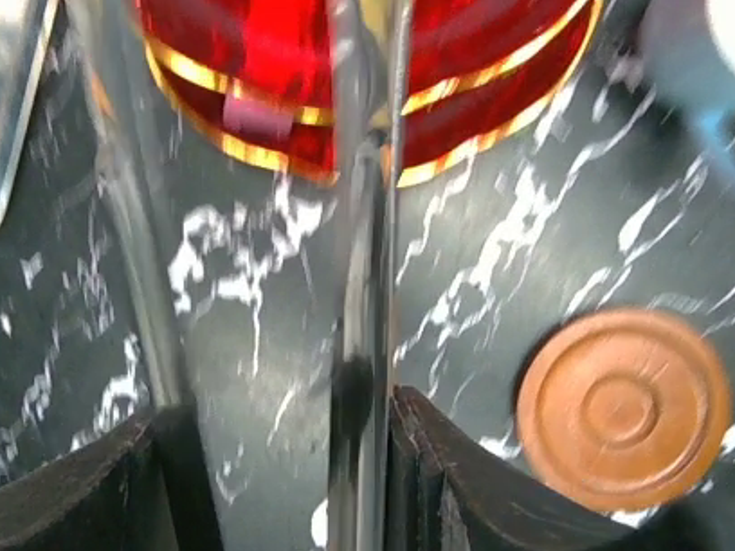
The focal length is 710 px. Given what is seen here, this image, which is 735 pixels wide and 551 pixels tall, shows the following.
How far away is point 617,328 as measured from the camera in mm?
373

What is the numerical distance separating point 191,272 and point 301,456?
0.12 metres

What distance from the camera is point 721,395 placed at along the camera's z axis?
373mm

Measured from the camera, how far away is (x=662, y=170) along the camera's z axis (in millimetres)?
376

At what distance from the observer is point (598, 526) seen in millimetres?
71

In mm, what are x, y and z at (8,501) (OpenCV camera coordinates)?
(-42, 27, 80)

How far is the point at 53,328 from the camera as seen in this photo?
14.95 inches

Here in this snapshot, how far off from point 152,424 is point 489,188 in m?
0.29

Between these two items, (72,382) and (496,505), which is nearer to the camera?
(496,505)

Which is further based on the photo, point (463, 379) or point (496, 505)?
point (463, 379)

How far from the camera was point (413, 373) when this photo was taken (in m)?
0.38

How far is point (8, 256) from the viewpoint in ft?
1.24

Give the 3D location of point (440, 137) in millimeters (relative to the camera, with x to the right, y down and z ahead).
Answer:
(35, -67, 352)

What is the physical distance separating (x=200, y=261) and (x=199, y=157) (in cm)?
5.5

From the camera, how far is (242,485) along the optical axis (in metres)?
0.39

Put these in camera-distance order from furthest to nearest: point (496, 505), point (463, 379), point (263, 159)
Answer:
point (463, 379) → point (263, 159) → point (496, 505)

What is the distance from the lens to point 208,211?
14.80 inches

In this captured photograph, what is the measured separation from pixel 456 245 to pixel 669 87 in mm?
123

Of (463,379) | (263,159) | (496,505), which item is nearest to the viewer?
(496,505)

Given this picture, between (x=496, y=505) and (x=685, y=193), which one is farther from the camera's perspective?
(x=685, y=193)

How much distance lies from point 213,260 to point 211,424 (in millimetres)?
91

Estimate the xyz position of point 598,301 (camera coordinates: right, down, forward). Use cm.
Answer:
(12.1, 1.4, 38.0)

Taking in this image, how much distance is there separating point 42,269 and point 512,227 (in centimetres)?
25.4
